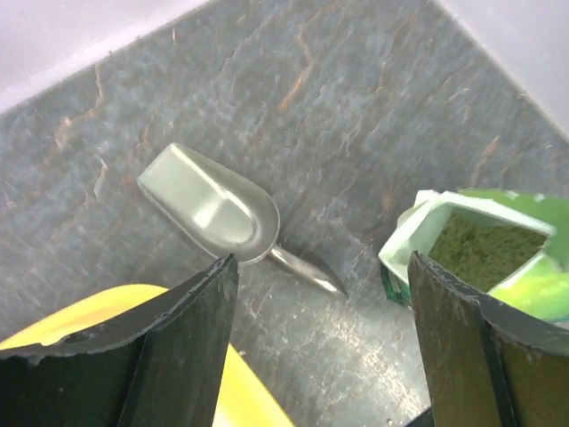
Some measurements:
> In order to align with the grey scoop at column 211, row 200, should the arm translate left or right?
left
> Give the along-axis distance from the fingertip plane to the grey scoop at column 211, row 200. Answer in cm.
19.6 centimeters
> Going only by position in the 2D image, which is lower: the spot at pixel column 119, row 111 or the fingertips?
the fingertips
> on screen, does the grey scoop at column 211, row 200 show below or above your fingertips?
above
